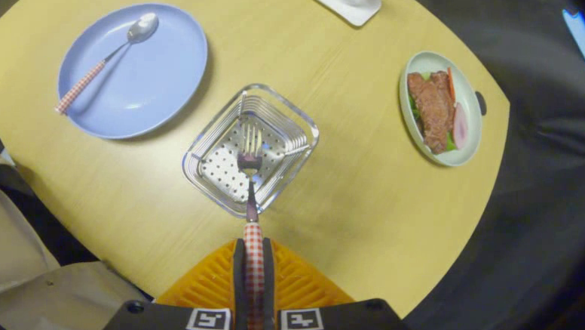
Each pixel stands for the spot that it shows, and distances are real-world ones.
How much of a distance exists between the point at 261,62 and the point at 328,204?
9.14 inches

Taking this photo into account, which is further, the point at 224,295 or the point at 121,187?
the point at 121,187

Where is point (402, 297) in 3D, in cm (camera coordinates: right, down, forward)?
(21.2, 28.1, 36.1)

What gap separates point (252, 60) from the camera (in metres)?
0.297

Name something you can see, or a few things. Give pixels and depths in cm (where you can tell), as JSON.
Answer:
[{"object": "wire holder", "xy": [290, 124]}, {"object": "table", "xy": [298, 53], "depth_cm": 31.2}, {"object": "fork", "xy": [250, 166]}, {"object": "blue plate", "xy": [162, 90], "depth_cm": 26.3}, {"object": "spoon", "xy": [108, 57], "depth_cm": 23.9}]

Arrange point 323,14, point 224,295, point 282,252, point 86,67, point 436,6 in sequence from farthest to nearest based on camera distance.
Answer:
point 436,6 > point 323,14 > point 86,67 > point 282,252 > point 224,295

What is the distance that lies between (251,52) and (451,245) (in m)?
0.528

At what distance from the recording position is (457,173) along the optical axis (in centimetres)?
38.7

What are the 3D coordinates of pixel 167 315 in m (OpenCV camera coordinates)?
(-0.039, 0.061, 0.062)

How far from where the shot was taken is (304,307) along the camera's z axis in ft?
0.272

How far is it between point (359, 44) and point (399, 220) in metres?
0.317

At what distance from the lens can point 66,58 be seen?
7.70 inches

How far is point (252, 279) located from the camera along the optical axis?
11.2 cm

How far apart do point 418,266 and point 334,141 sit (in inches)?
11.96

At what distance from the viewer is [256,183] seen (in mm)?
294

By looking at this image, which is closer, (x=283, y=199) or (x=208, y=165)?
(x=208, y=165)

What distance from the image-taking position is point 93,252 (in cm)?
24.1

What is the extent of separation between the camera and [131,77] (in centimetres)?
25.3
